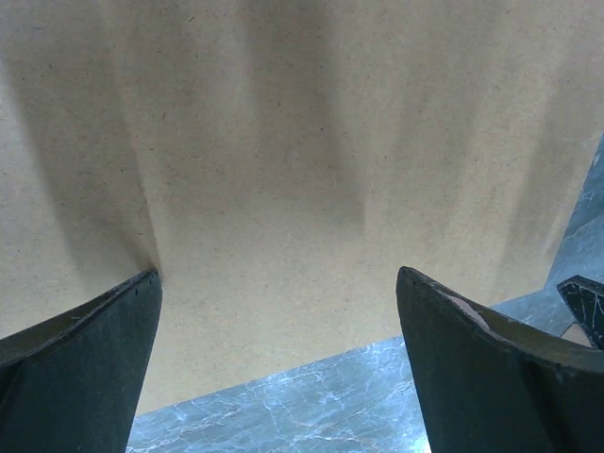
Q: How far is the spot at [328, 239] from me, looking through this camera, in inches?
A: Roughly 6.5in from the viewpoint.
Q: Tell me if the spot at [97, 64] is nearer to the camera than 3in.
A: no
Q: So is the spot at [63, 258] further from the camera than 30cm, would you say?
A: no
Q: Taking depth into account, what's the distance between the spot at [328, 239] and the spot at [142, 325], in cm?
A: Somewhere around 7.8cm.
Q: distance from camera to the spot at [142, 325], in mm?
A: Around 125mm.
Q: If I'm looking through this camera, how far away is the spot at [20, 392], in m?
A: 0.067m from the camera.
